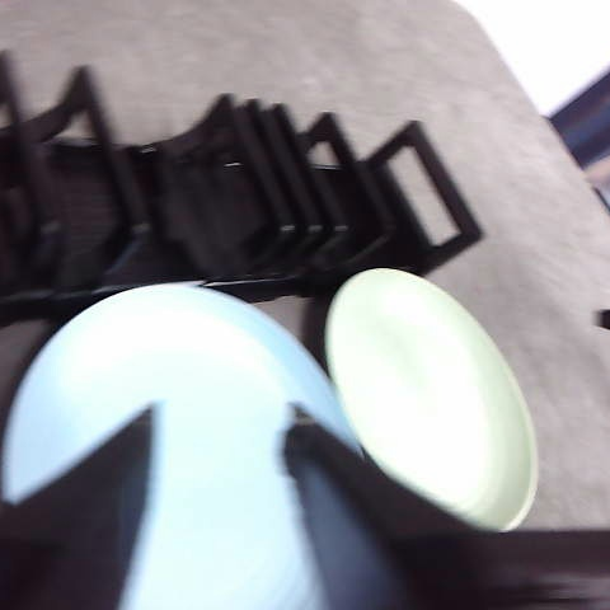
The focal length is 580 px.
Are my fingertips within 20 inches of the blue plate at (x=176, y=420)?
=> Yes.
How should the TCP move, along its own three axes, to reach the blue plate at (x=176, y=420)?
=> Left by 1.0 inches, down by 3.9 inches and forward by 6.4 inches.
